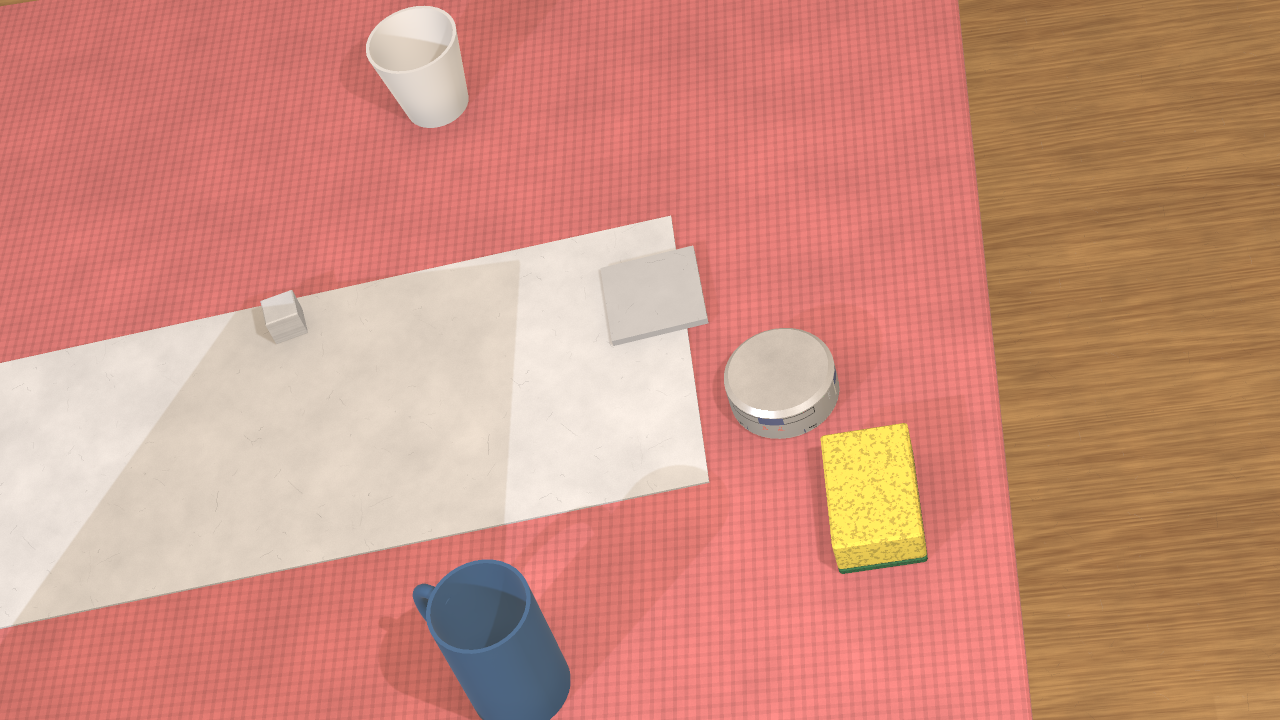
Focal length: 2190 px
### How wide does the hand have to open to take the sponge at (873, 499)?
The width of the sponge at (873, 499) is 6 centimeters.

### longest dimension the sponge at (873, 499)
From one end to the other, the sponge at (873, 499) is roughly 10 centimeters.

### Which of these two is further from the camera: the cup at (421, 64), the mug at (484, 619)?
From the camera's viewpoint, the farther of the cup at (421, 64) and the mug at (484, 619) is the cup.

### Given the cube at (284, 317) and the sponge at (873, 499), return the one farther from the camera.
Measured from the camera, the farther of the cube at (284, 317) and the sponge at (873, 499) is the cube.

